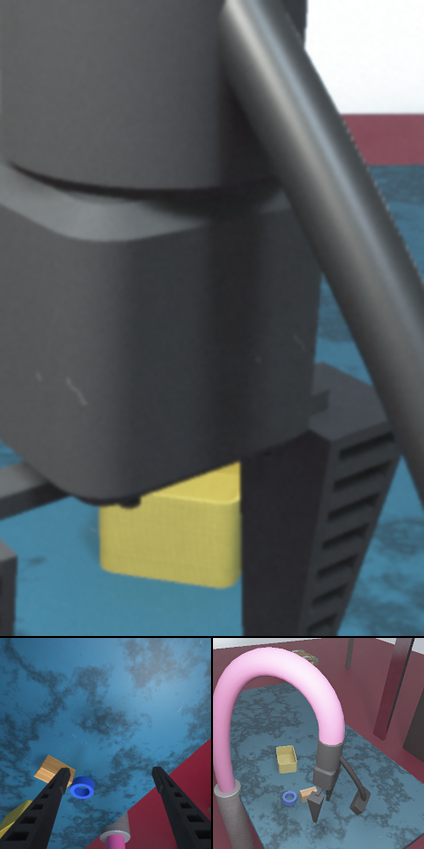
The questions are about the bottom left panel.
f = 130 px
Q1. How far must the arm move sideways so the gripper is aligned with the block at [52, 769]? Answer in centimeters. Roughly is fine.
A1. 10 cm left

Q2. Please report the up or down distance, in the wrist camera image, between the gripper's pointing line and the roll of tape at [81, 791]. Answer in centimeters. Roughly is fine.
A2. 16 cm down

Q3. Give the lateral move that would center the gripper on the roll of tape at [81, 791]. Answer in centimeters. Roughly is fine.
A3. 6 cm left

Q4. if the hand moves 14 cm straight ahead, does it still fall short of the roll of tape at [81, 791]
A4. No

